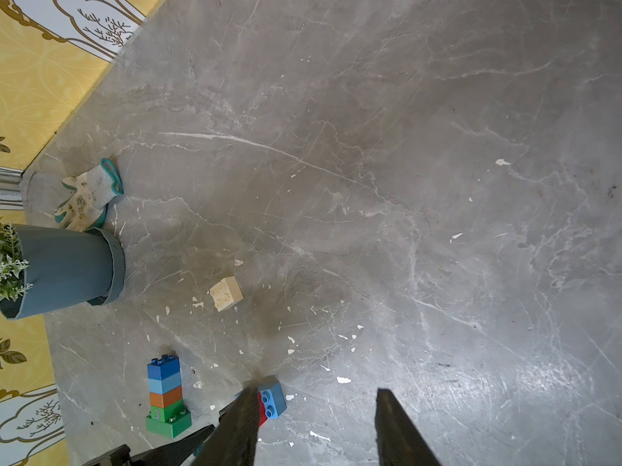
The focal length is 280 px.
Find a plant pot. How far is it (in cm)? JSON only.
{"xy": [73, 272], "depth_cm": 43.5}
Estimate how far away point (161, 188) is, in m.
0.452
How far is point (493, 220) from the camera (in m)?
0.247
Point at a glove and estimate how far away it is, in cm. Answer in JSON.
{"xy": [79, 213], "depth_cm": 53.1}
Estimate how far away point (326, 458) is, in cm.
32.2
